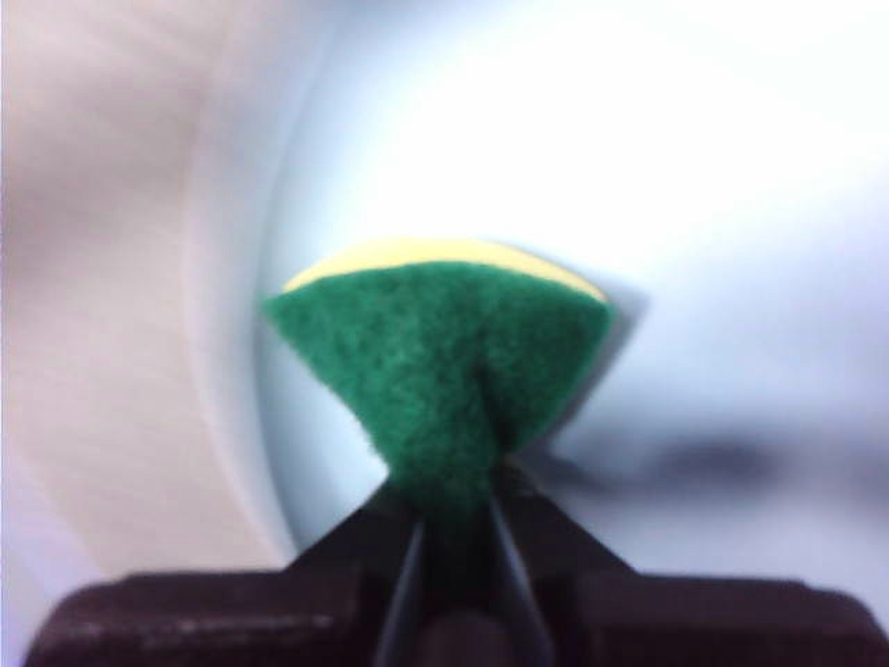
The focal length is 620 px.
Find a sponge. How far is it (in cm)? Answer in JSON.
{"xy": [459, 346], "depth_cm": 10.5}
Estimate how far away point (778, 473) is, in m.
0.137
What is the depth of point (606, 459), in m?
0.143
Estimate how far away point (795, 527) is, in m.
0.140
